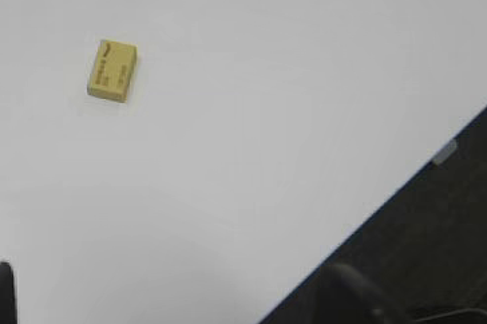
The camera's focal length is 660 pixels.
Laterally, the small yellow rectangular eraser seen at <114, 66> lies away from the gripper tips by 23 millimetres to the left.
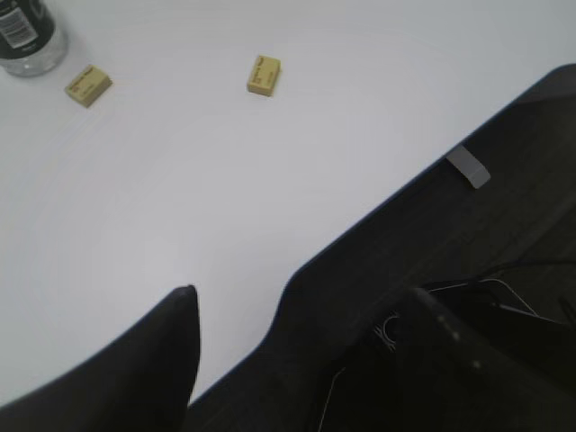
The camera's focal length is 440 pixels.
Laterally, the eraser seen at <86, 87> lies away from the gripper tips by 170 millimetres to the left.
